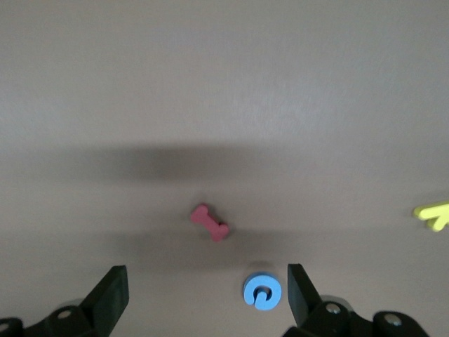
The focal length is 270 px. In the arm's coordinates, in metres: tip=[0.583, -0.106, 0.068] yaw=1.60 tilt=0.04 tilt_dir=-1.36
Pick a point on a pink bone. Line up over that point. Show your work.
Pink bone: pixel (210, 223)
Spot straight below the gripper: (215, 232)
Gap right in the picture ≈ -0.004 m
Gap up in the picture ≈ 0.007 m
Picture right, in the arm's axes = (cos(yaw), sin(yaw)) = (cos(1.60), sin(1.60)) = (-0.029, 1.000)
Picture up, in the arm's axes = (-sin(yaw), cos(yaw)) = (-1.000, -0.029)
Move = gap right × picture right + gap up × picture up = -0.004 × (-0.029, 1.000) + 0.007 × (-1.000, -0.029) = (-0.007, -0.004) m
Target = tip + move = (0.583, -0.106) + (-0.007, -0.004) = (0.576, -0.110) m
Length of the move = √((-0.007)² + (-0.004)²) = 0.008 m
Lined up to begin with (within 0.02 m)? 0.008 < 0.02, so yes
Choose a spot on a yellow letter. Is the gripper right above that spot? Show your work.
Yellow letter: pixel (435, 214)
Spot straight below the gripper: (215, 232)
Gap right in the picture ≈ 0.181 m
Gap up in the picture ≈ 0.013 m
Picture right, in the arm's axes = (cos(yaw), sin(yaw)) = (cos(1.60), sin(1.60)) = (-0.029, 1.000)
Picture up, in the arm's axes = (-sin(yaw), cos(yaw)) = (-1.000, -0.029)
Move = gap right × picture right + gap up × picture up = 0.181 × (-0.029, 1.000) + 0.013 × (-1.000, -0.029) = (-0.018, 0.181) m
Target = tip + move = (0.583, -0.106) + (-0.018, 0.181) = (0.565, 0.075) m
Length of the move = √((-0.018)² + 0.181²) = 0.182 m
Lined up (within 0.02 m)? 0.182 ≥ 0.02, so no
